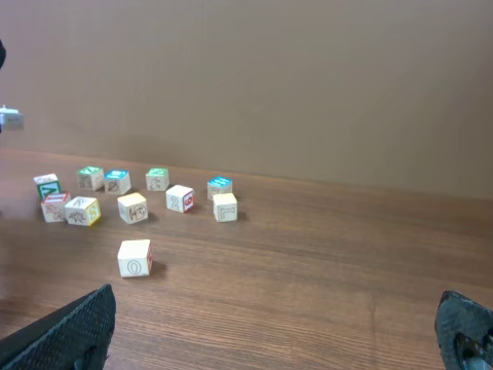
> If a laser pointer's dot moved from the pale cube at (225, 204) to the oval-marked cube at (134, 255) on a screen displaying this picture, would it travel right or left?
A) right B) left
B)
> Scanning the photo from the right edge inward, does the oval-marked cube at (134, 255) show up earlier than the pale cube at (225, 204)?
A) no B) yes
A)
